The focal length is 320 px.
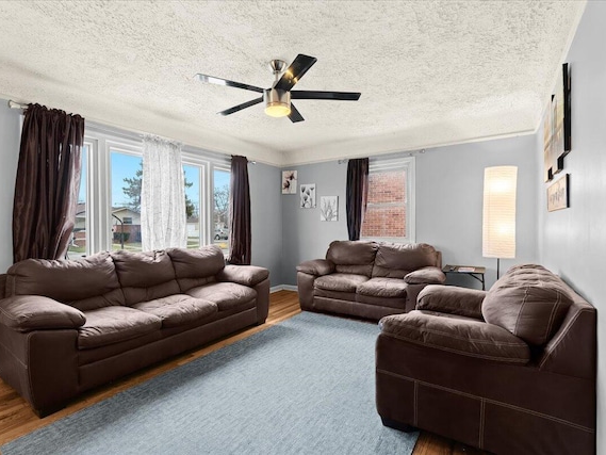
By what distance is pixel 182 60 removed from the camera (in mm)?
2511

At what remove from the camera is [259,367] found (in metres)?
2.77

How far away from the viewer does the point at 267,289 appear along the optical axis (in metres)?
4.02

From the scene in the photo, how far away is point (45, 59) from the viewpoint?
2463mm

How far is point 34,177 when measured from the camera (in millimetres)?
2782

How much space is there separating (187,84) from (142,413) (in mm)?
2723

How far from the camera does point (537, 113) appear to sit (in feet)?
12.1

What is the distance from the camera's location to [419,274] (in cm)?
381

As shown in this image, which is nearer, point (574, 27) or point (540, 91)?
point (574, 27)

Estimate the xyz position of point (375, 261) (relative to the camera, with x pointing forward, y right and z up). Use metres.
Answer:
(4.74, 1.06, -0.50)

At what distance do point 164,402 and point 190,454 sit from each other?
0.61m

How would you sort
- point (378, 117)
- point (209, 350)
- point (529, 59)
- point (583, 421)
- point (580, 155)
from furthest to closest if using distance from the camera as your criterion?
point (378, 117), point (209, 350), point (529, 59), point (580, 155), point (583, 421)

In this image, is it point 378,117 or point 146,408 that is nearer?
point 146,408

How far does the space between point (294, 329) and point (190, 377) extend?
4.73ft

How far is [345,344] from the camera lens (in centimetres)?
330

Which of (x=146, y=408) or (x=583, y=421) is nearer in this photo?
(x=583, y=421)

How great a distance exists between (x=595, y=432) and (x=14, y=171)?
14.2 feet

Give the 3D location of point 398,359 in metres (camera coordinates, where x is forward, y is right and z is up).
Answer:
(1.87, 0.55, -0.77)

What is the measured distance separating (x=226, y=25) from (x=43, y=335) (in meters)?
2.35

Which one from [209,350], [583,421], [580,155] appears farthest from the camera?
[209,350]

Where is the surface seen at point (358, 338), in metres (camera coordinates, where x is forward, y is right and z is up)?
(3.49, 0.60, -1.20)

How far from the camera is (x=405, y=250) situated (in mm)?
4518

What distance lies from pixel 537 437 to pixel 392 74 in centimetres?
266
